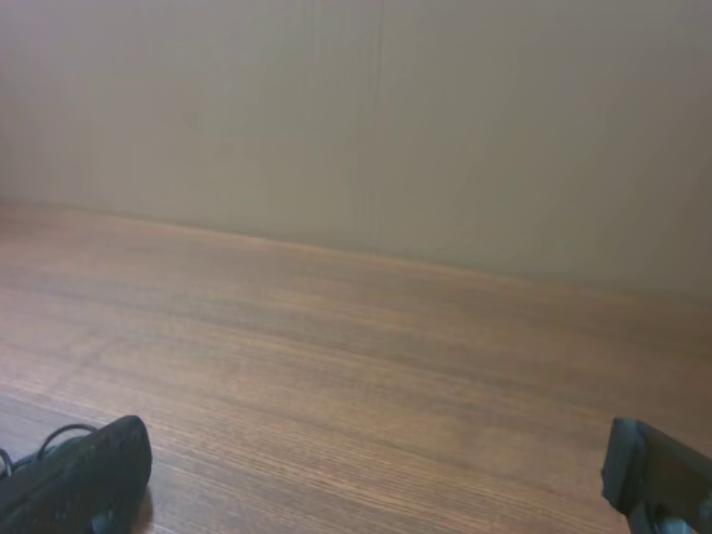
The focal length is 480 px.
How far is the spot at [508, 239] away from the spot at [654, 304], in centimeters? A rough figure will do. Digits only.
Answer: 18
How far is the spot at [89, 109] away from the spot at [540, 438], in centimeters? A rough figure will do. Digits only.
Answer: 77
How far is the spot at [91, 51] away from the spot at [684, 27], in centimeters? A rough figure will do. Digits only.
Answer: 76
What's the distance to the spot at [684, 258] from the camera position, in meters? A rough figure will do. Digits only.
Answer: 0.54
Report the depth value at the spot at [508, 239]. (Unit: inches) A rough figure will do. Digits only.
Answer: 24
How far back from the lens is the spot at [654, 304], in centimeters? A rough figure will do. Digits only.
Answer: 53
